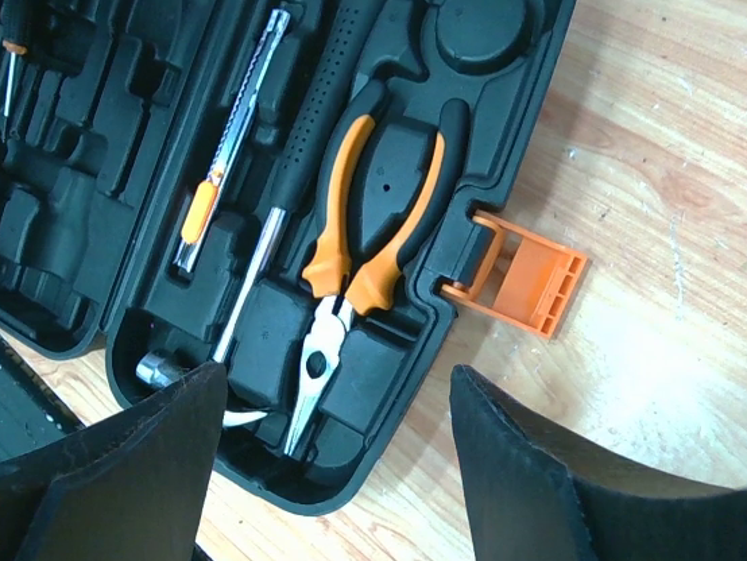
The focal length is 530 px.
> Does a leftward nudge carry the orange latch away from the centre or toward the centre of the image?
toward the centre
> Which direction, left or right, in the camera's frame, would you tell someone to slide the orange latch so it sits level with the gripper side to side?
left
